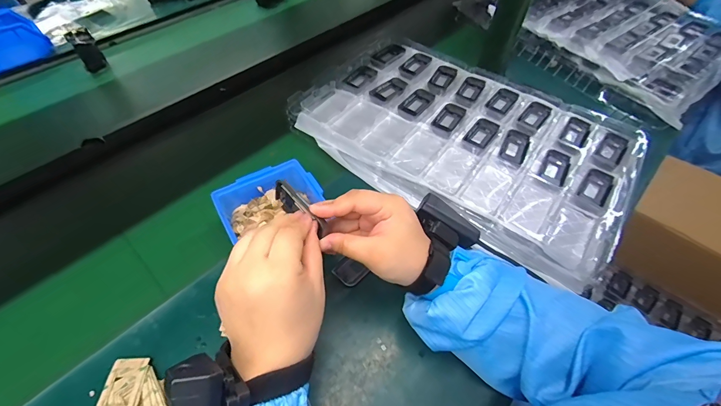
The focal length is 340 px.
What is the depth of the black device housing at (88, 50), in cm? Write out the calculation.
Edges: (73, 30), (101, 70)
True size ≈ 9.8 cm
Size in pixels = √((101 - 73)² + (70 - 30)²) = 49 px
Depth = focal length × true size / size in pixels = 340 × 9.8 / 49 = 68.0 cm
